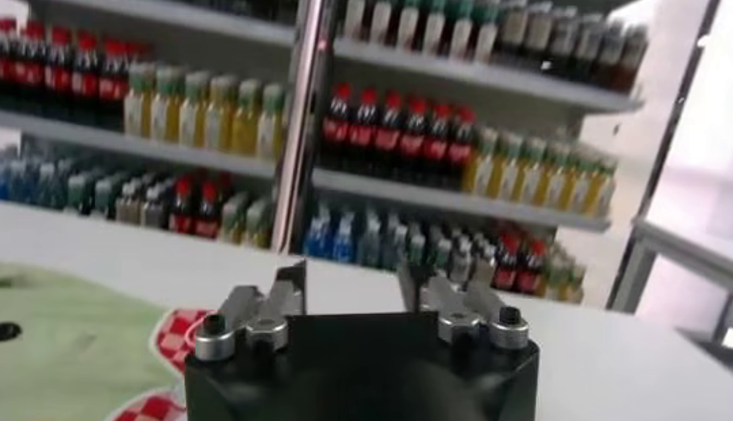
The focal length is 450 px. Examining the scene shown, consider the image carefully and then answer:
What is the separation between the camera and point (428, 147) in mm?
1244

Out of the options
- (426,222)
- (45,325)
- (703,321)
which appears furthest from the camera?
(703,321)

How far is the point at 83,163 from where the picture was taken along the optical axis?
134.7 cm

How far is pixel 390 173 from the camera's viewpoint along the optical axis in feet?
4.202

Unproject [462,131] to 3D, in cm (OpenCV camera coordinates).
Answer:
(26.8, -22.3, 124.4)

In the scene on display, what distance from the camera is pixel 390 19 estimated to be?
121.2 centimetres

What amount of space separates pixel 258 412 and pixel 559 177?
126.5 cm

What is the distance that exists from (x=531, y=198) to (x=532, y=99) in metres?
0.429

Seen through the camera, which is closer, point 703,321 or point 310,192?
point 310,192

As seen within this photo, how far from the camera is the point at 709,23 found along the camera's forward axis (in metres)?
1.073

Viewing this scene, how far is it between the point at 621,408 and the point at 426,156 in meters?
0.988

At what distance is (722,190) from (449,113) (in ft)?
4.536

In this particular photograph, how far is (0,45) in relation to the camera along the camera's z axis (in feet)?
3.724

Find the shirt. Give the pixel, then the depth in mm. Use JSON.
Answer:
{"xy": [34, 351], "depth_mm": 251}

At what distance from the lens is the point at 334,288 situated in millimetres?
410

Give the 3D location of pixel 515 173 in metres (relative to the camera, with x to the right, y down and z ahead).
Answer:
(0.418, -0.106, 1.252)

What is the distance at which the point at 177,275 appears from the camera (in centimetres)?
36.5

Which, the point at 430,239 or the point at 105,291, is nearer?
the point at 105,291
